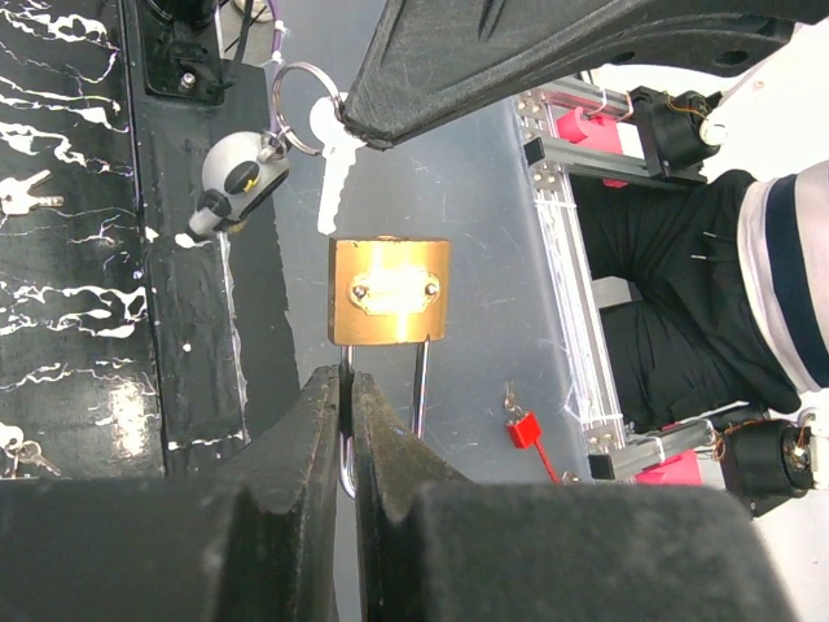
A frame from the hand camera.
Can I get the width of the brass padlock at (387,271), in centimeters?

2.9

